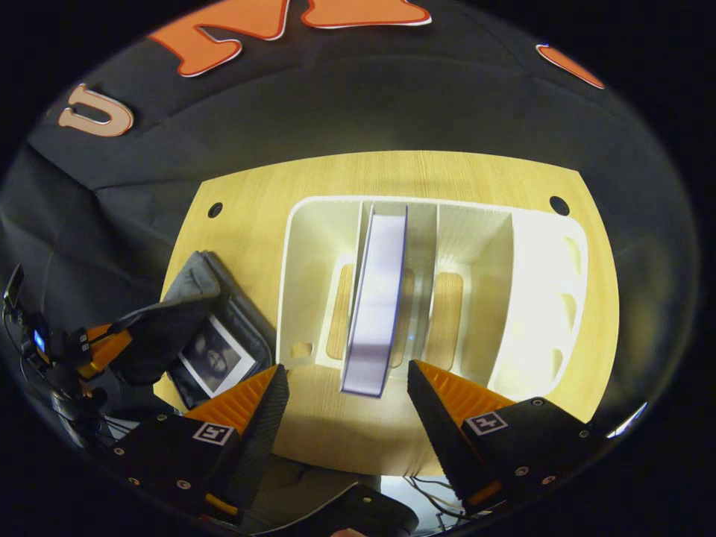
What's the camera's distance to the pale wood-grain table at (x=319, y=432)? 32.1 cm.
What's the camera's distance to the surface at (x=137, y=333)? 23.3 cm.
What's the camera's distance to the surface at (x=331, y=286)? 40.6 cm.
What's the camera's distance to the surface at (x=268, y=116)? 34.7 cm.
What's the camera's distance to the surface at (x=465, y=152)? 43.1 cm.
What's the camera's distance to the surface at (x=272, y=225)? 49.9 cm.
